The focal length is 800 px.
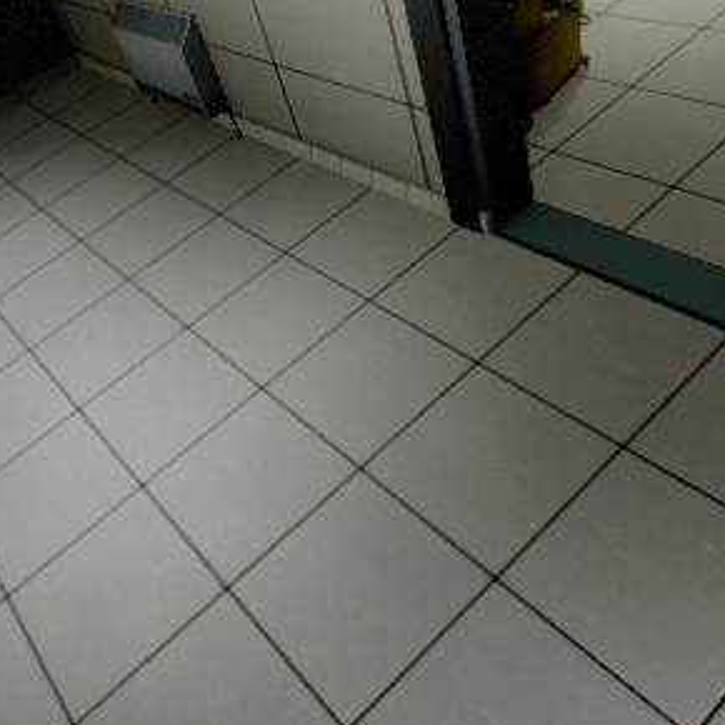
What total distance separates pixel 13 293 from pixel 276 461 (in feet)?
5.73

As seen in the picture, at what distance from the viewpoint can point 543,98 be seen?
10.8 feet

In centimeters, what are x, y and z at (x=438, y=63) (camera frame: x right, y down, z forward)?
(23, -95, 248)

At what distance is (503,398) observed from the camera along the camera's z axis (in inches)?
95.8

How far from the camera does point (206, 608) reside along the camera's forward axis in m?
2.19

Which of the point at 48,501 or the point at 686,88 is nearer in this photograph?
the point at 48,501

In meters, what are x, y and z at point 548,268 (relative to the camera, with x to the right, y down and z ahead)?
(0.61, -0.33, 2.75)

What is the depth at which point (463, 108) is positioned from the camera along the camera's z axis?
258 centimetres

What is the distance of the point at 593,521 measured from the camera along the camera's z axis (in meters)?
2.12

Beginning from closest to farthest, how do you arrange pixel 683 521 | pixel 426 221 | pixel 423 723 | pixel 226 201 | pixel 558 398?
pixel 423 723 < pixel 683 521 < pixel 558 398 < pixel 426 221 < pixel 226 201

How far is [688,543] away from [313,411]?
3.58ft

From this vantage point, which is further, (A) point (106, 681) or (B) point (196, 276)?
(B) point (196, 276)

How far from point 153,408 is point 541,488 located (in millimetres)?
1311

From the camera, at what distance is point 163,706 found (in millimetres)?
2038

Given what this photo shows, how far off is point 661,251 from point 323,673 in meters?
1.64

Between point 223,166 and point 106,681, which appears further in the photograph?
point 223,166

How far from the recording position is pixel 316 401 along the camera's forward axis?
2.59 m

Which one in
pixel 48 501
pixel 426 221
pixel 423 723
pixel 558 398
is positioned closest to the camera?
pixel 423 723

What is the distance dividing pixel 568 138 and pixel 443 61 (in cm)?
94

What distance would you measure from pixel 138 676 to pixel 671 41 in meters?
3.23

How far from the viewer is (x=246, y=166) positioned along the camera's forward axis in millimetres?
3695

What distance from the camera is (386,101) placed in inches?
113

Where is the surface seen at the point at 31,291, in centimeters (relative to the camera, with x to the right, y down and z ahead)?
(-150, -33, 343)
